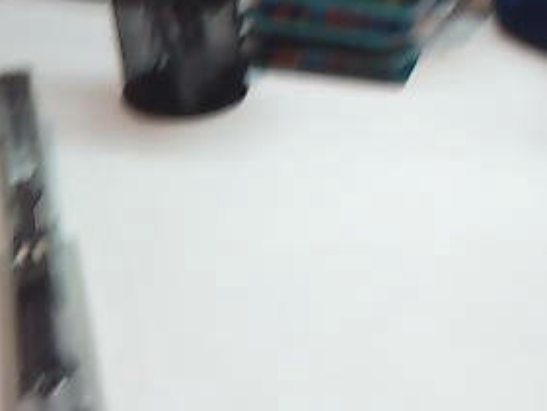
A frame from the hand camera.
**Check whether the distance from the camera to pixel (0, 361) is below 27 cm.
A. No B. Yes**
A

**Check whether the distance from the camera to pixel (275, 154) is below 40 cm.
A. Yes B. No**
B

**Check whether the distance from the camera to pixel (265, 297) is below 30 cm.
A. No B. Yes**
A

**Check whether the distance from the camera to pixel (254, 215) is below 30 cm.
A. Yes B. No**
B

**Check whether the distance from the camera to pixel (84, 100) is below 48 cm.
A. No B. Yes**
A

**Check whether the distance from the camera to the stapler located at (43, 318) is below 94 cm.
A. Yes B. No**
A

